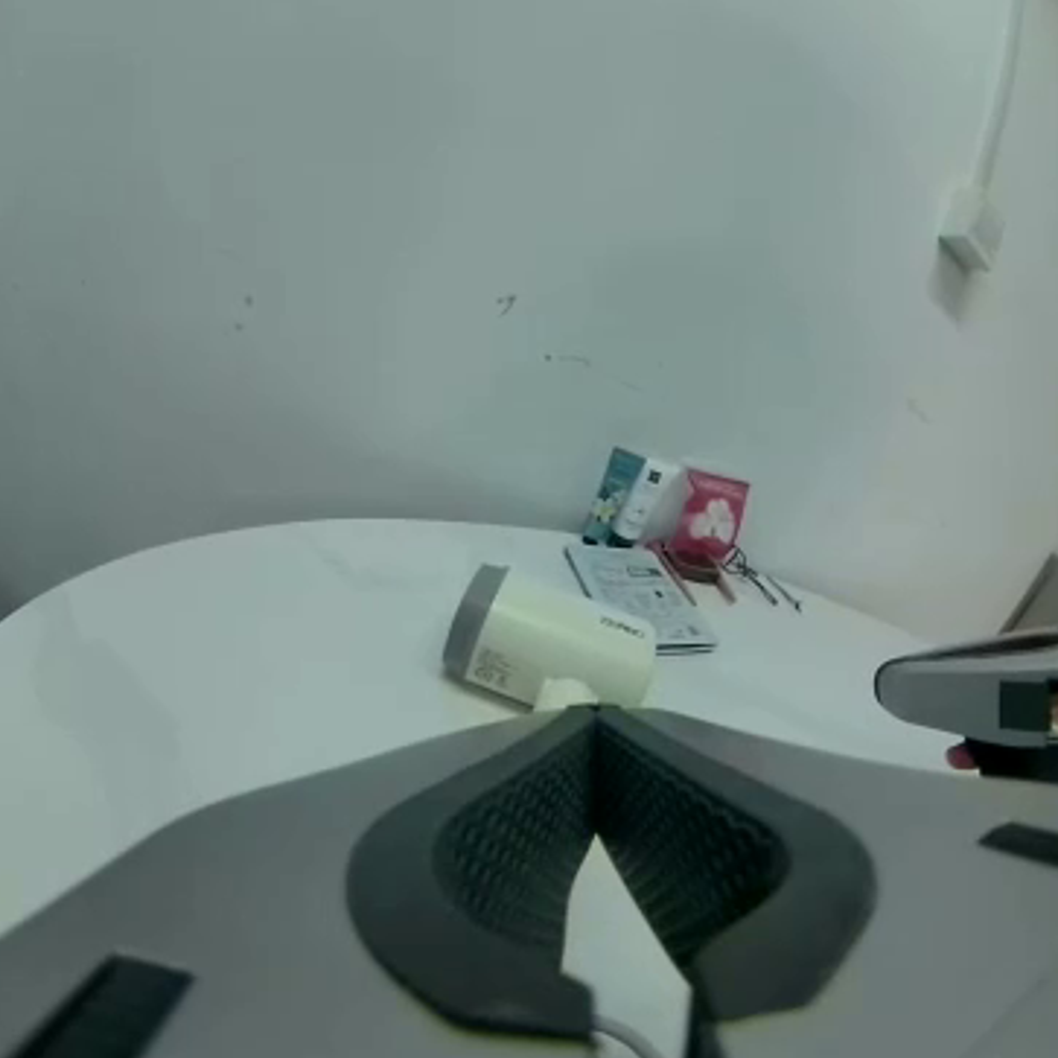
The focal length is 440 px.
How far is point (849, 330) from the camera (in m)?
0.477
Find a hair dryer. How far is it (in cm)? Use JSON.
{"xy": [549, 645], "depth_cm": 22.5}
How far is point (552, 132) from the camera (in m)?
0.330
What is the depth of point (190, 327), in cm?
31.4
